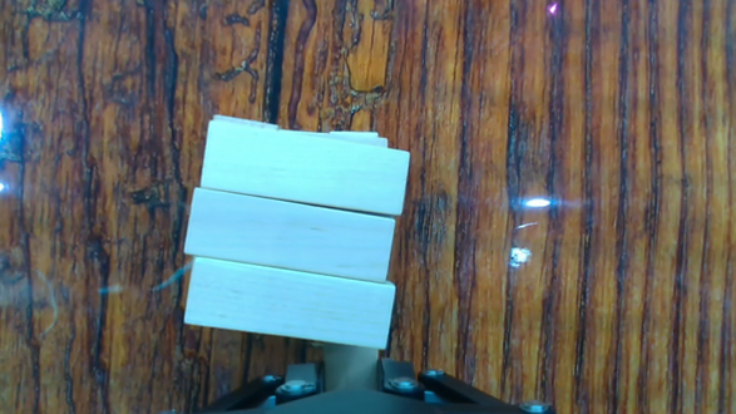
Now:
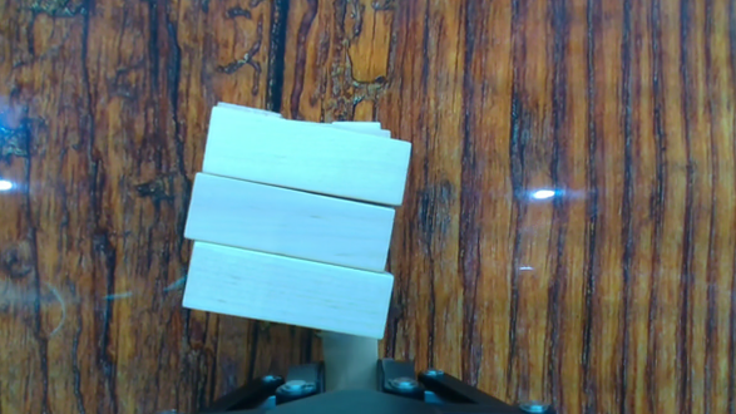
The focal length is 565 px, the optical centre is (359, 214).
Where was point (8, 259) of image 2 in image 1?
[0, 265]
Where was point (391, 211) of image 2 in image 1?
[392, 221]
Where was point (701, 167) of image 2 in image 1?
[696, 181]
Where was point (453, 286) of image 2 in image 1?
[448, 297]
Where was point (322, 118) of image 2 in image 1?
[320, 127]
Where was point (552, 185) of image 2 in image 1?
[548, 196]
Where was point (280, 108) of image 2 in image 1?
[277, 117]
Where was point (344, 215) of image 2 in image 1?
[341, 229]
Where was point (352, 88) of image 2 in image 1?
[350, 97]
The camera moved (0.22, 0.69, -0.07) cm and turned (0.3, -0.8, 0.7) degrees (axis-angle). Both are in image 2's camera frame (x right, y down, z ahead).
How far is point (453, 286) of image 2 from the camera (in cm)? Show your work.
In image 1: (448, 297)
Lens distortion: small
Without the rotation = (448, 297) rotated by (-0.3, 0.8, -0.7) degrees = (457, 299)
Disparity in y = 299 - 286 = 13 px
Pixels from centre = 299 - 214 = 85 px
Depth = (focal length * move down - pixels from centre * move ahead) / disparity = (565 * 0.69 - 85 * (-0.07)) / 13 = (389.85 - (-5.95)) / 13 = 395.8 / 13 = 30.4 cm
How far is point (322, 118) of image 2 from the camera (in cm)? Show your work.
In image 1: (320, 127)
Lens distortion: small
Without the rotation = (320, 127) rotated by (-0.3, 0.8, -0.7) degrees = (327, 131)
Disparity in y = 131 - 118 = 13 px
Pixels from centre = 131 - 214 = -83 px
Depth = (focal length * move down - pixels from centre * move ahead) / disparity = (565 * 0.69 - (-83) * (-0.07)) / 13 = (389.85 - 5.81) / 13 = 384.04 / 13 = 29.5 cm
